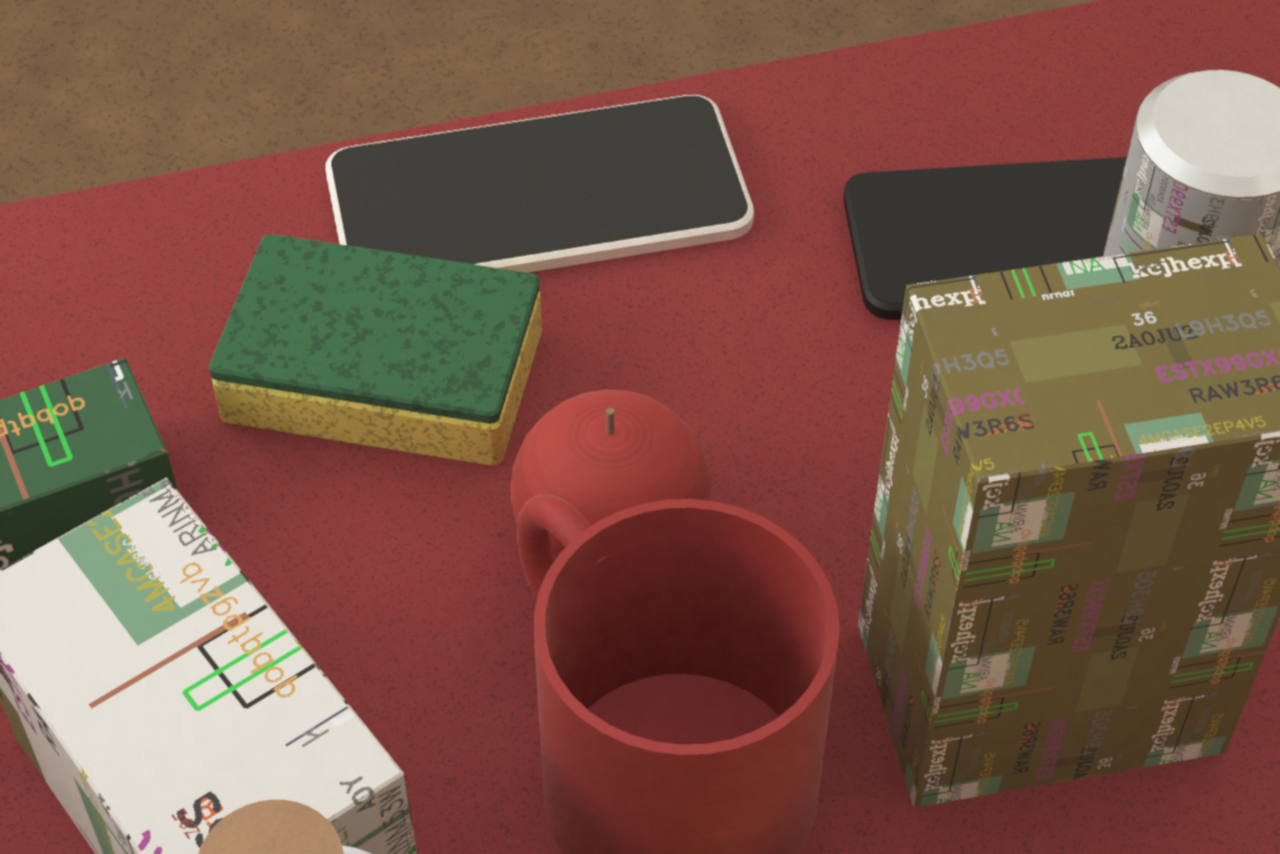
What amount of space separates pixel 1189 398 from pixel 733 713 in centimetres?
19.0

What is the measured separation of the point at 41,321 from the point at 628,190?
8.39 inches

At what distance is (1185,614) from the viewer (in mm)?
608

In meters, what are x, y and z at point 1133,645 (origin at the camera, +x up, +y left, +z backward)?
(-0.060, -0.136, -0.616)

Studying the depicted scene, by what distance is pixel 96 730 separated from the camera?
1.936 feet

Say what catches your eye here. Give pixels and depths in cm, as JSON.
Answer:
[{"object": "box", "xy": [1077, 517], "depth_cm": 56.0}, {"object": "sponge", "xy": [378, 349], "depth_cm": 73.9}]

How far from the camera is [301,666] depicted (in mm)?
603

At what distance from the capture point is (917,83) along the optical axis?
2.827ft

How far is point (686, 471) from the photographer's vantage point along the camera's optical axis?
68.3 centimetres

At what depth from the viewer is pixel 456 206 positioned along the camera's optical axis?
2.652 feet

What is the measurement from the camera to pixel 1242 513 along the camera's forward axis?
1.883ft

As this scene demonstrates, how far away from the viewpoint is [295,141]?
2.191 m

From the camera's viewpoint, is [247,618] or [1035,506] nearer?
[1035,506]

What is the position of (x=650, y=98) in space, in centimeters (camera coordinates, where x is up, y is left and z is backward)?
(12.5, -0.4, -85.6)

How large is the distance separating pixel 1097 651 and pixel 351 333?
27.2cm

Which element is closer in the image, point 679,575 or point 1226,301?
point 1226,301

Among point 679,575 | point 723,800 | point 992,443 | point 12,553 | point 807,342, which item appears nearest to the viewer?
point 992,443
